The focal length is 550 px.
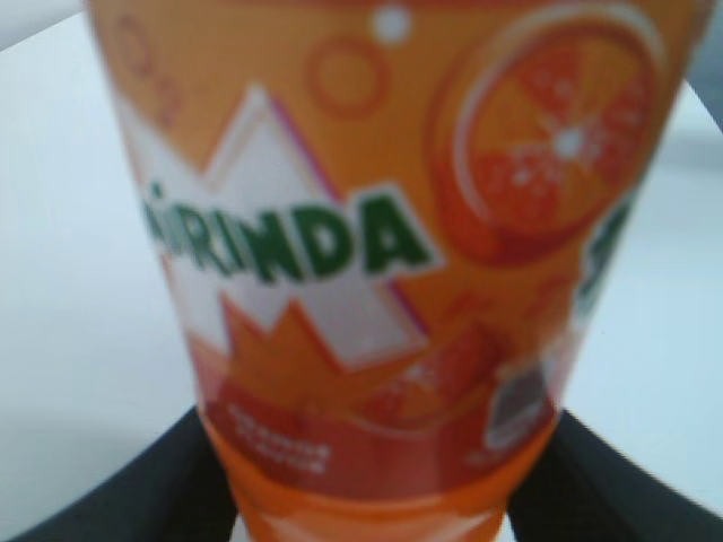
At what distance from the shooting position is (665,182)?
31.1cm

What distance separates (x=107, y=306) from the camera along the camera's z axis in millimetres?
226

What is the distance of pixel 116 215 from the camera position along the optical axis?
26.5cm

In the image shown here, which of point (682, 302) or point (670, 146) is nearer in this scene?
point (682, 302)

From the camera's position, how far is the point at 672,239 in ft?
0.897

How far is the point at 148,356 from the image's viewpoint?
0.212m

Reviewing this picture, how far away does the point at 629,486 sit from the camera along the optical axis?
77 millimetres

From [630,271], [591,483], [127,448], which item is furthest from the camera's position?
[630,271]

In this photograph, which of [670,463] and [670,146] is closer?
[670,463]

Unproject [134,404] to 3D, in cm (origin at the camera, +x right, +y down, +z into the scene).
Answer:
(-8.1, 5.3, 19.7)

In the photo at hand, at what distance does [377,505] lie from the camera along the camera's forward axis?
0.250ft

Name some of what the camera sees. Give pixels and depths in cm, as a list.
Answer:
- bottle (372, 497): 7.6 cm

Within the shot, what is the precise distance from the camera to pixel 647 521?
0.069m

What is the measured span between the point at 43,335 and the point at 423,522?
187 millimetres

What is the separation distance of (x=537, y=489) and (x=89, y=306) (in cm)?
19.2

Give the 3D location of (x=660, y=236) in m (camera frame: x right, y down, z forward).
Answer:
(0.145, -0.009, 0.274)

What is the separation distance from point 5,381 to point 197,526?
151 millimetres

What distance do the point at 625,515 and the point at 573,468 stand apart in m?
0.013
